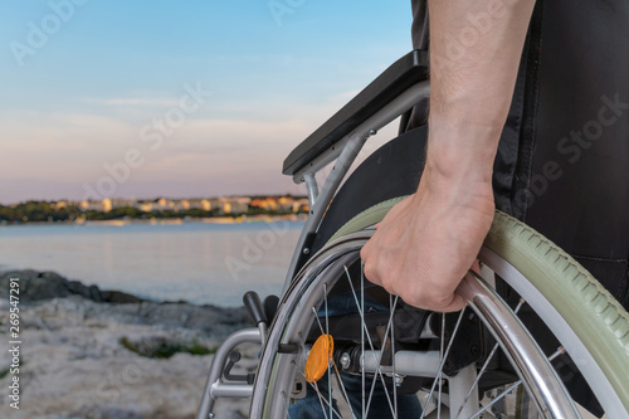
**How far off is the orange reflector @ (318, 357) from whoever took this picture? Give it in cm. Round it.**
Roughly 127 cm

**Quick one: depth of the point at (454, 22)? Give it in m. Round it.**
Roughly 0.95 m

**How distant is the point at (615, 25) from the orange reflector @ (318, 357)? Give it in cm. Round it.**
Roughly 55 cm

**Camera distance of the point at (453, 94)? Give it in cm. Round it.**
Roughly 96 cm

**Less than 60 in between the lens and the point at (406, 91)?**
Yep

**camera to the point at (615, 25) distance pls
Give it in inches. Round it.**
Roughly 44 in

